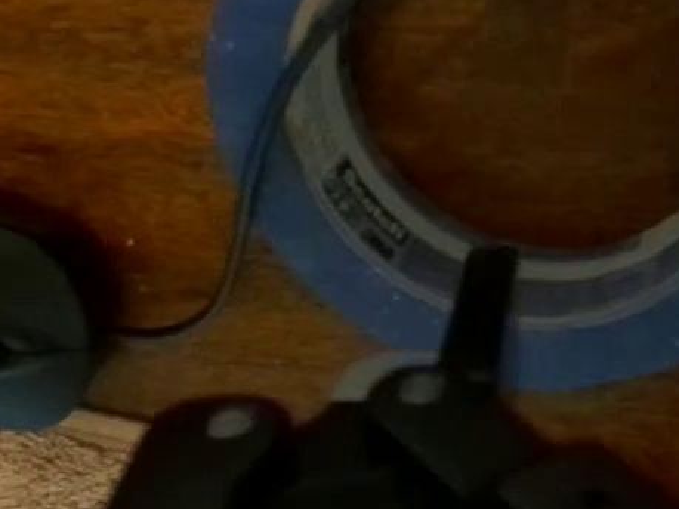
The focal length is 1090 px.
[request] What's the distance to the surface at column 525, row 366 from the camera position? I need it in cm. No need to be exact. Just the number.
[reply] 20
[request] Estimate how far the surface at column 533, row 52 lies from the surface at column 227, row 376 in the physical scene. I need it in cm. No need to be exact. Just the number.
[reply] 11
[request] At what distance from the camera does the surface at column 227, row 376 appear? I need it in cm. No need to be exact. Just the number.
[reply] 27
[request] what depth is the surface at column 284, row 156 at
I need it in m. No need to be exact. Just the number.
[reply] 0.20
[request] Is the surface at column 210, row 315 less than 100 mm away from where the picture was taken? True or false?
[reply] False
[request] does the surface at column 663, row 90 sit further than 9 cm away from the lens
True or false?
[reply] True
